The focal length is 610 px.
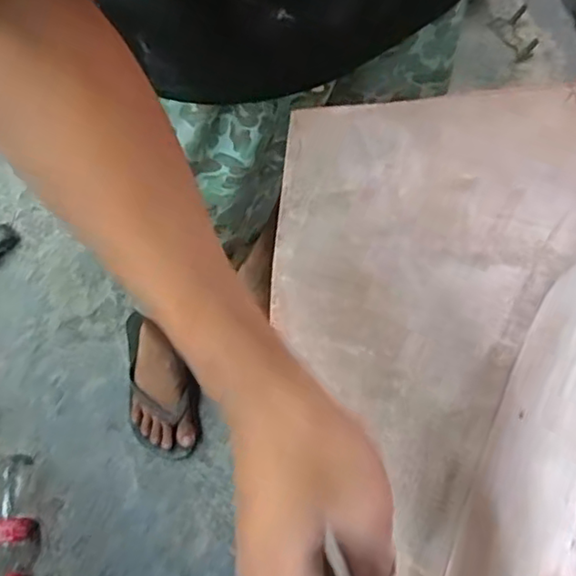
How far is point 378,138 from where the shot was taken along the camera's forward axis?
474mm

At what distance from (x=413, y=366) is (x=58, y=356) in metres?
0.890

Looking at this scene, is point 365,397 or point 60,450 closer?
point 365,397

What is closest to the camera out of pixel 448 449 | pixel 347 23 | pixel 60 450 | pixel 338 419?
pixel 338 419

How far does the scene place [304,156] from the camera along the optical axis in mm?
462

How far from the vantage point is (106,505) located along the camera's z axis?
105.7 centimetres

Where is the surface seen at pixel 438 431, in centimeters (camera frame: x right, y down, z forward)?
(9.5, 9.2, 40.5)

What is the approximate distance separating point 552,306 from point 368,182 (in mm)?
151

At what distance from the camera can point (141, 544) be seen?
41.10 inches

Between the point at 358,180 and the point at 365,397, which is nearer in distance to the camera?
the point at 365,397

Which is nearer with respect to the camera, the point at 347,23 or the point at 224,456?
the point at 347,23

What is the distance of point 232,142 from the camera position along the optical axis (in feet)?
1.797

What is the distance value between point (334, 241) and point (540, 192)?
16.4 centimetres

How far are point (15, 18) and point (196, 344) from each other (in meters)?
0.167

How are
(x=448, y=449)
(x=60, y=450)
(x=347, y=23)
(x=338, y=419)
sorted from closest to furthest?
(x=338, y=419) → (x=448, y=449) → (x=347, y=23) → (x=60, y=450)

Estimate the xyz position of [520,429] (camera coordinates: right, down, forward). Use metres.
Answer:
(0.129, 0.079, 0.355)

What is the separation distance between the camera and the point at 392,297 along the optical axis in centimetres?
42.9

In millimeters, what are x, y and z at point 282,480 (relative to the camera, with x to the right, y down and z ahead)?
(-3, 78, 252)

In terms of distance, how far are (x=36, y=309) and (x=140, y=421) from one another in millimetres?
309

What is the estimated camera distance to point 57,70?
272 mm

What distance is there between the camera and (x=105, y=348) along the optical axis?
1142mm

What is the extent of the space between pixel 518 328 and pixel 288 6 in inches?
10.94

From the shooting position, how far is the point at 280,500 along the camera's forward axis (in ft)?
0.816
